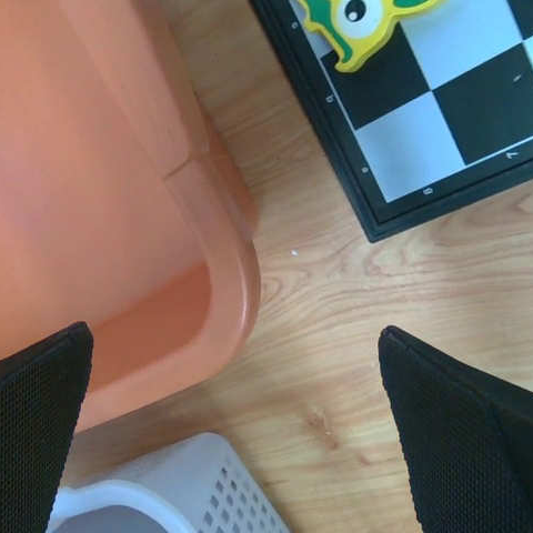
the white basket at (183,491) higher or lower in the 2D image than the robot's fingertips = lower
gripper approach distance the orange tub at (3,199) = 0.176 m
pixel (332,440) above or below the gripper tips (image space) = below
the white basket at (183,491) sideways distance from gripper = left: 0.028 m
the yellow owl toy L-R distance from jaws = right: 0.044 m
